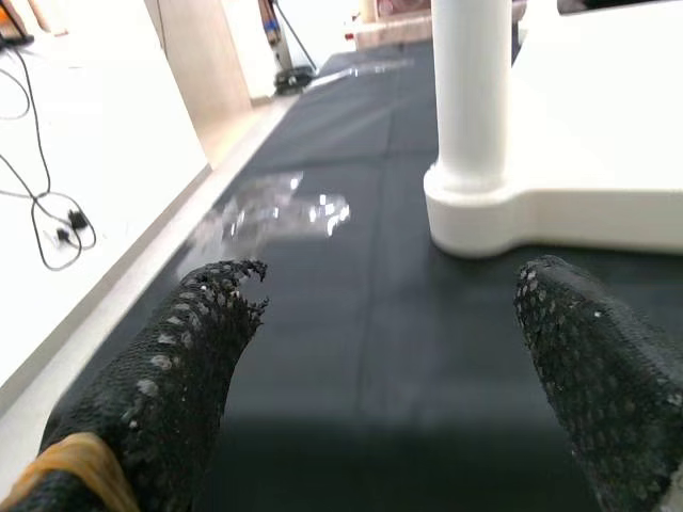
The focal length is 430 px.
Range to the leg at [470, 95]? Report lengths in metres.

0.248

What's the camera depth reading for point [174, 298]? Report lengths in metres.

0.080

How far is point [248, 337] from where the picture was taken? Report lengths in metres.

0.098

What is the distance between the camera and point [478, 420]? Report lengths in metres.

0.205

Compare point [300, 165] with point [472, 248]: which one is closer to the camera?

point [472, 248]

